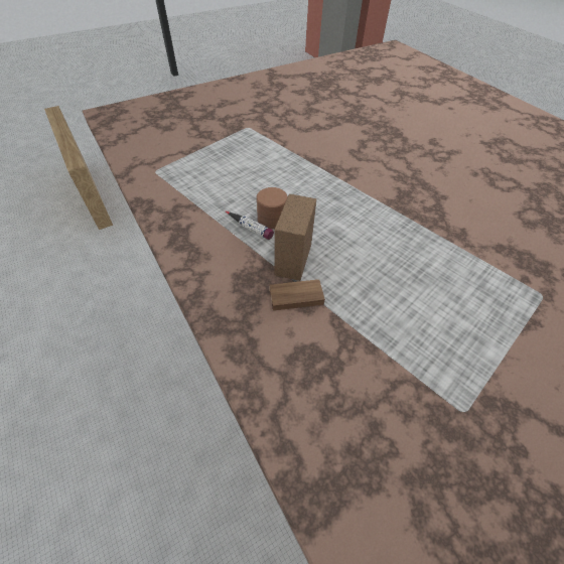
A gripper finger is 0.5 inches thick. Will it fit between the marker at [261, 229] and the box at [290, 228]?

yes

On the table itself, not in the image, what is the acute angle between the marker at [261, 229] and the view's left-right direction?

36°

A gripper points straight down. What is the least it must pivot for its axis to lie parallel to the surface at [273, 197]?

90°

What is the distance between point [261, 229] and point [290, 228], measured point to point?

4.4 inches

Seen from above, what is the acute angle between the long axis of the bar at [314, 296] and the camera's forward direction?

80°

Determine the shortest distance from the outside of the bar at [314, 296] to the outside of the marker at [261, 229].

3.6 inches

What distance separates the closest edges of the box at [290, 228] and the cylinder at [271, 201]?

1.1 inches

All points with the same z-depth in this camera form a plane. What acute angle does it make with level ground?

38°

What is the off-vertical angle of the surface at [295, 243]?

0°

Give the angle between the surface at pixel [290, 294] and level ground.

0°

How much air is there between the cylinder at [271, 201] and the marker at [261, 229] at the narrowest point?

0.2 inches

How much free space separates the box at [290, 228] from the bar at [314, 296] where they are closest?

0.3 inches

